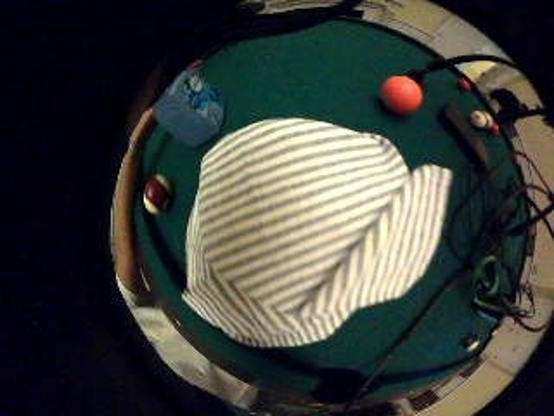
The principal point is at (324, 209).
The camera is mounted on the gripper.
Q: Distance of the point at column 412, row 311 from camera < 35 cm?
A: yes
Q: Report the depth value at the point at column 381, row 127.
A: about 16.2 cm
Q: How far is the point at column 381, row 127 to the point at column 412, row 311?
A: about 26.4 cm
